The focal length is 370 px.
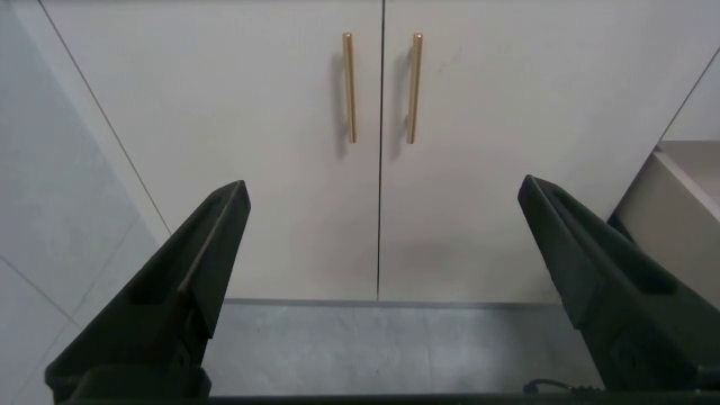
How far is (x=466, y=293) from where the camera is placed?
0.778m

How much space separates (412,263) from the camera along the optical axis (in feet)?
2.327

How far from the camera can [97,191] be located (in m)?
0.539

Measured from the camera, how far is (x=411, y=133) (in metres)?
0.471

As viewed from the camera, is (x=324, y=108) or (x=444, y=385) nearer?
(x=324, y=108)

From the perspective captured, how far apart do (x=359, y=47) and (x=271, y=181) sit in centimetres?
24.5

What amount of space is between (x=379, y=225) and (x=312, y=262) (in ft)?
0.540

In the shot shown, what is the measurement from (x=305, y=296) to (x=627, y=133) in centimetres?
63.7

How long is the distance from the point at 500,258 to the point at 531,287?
13.3 centimetres

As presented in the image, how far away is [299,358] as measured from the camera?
825mm

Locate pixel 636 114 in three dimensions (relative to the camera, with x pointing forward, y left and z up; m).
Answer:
(0.476, -0.366, 0.120)

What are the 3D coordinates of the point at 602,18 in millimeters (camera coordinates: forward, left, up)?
(391, -264, 202)

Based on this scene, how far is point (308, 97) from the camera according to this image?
46.4 cm

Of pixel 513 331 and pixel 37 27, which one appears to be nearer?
pixel 37 27

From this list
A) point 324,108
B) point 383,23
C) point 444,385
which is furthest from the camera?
point 444,385

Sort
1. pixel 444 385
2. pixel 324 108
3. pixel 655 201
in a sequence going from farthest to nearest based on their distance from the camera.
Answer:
pixel 444 385 → pixel 655 201 → pixel 324 108

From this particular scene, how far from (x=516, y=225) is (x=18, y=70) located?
72.5 centimetres

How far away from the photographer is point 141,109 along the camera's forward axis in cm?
48.3

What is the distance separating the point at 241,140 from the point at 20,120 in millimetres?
250

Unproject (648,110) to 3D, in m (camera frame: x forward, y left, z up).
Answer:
(0.472, -0.380, 0.123)

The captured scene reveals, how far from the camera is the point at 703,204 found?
467 mm

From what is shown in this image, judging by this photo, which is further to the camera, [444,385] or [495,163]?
[444,385]

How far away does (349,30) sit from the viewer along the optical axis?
1.329ft
